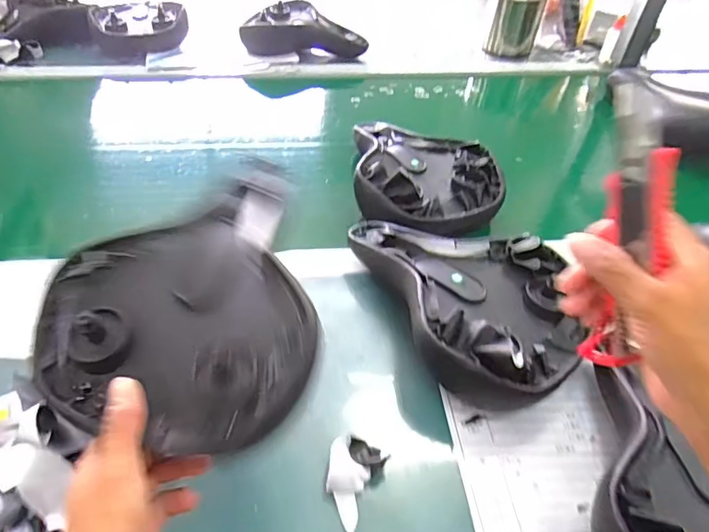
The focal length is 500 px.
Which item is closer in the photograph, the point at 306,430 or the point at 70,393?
the point at 70,393

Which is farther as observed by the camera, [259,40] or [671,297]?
[259,40]

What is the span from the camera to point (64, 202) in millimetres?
1100

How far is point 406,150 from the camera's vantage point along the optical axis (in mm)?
706

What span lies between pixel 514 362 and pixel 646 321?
0.401 feet

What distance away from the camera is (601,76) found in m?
1.09

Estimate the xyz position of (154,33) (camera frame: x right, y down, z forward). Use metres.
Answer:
(-0.411, -0.476, 0.991)

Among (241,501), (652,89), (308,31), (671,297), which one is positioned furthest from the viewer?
(308,31)

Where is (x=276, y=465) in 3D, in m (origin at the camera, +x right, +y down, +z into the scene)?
(-0.063, 0.159, 0.394)

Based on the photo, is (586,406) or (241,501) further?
(586,406)

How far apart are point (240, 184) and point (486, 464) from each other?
0.30m

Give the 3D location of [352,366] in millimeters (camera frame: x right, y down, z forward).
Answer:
(-4, 94, 472)

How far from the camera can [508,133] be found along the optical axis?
130.3 centimetres

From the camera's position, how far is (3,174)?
0.97 m

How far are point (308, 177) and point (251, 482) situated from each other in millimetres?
439

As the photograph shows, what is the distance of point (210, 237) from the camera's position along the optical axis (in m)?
0.36

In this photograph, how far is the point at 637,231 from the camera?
308 mm

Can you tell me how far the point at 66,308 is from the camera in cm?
31.4

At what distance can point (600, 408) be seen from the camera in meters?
0.46

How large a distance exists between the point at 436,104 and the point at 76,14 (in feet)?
2.43

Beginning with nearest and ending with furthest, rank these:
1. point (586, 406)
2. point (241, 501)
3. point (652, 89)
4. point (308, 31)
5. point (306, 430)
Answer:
point (241, 501), point (306, 430), point (586, 406), point (652, 89), point (308, 31)

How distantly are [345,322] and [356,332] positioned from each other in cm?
1.6
